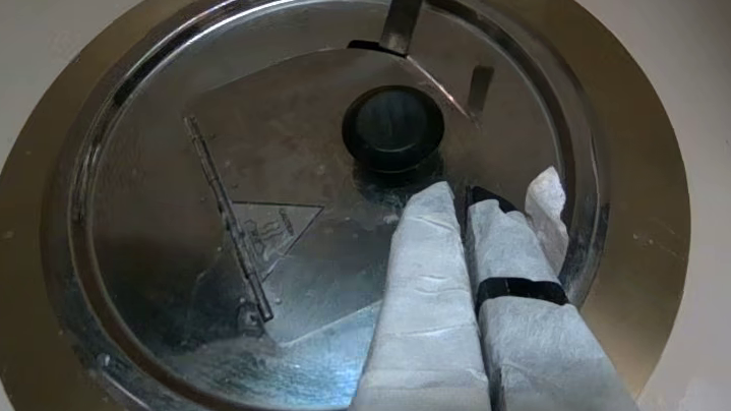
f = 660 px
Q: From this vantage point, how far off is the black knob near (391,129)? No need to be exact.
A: 28 centimeters
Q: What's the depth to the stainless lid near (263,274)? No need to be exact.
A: 28 centimeters
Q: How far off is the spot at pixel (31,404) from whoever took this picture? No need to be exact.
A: 27 centimeters
